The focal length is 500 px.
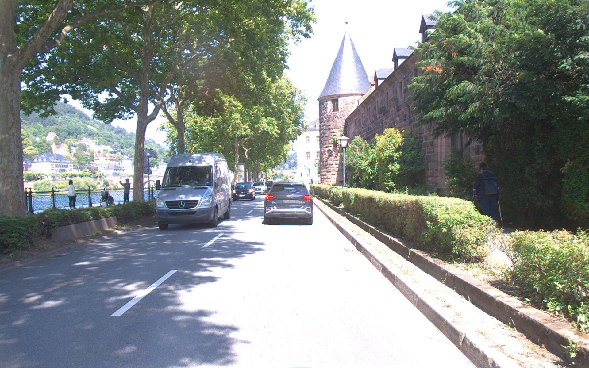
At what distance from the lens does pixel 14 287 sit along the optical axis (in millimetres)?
7745

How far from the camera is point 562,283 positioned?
4.46 meters

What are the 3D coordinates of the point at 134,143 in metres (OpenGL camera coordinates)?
(-8.99, 1.97, -27.09)

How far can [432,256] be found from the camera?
7.85 meters

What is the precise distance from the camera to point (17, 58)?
15.1m

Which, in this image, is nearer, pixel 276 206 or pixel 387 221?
pixel 387 221

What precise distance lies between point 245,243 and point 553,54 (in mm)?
7921

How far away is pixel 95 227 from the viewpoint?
15501 millimetres

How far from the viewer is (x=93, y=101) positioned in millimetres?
35763

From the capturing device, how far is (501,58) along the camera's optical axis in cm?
1210

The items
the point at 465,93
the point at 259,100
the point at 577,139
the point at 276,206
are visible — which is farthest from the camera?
the point at 259,100

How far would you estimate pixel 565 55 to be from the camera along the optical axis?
9841mm

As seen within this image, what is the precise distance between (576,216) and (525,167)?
6.75ft

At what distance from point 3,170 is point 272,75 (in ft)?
66.0

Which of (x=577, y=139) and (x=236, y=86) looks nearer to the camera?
(x=577, y=139)

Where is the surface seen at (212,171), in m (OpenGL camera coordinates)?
(-3.29, 0.34, -18.78)

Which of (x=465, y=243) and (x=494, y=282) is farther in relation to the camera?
(x=465, y=243)

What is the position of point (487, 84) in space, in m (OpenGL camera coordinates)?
(4.56, 2.24, -12.01)

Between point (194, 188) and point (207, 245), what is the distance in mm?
5562

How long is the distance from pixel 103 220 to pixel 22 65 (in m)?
5.14

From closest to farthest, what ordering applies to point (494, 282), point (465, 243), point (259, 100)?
point (494, 282), point (465, 243), point (259, 100)

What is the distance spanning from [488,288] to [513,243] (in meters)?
0.58

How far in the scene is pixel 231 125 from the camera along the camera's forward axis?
58.3 metres
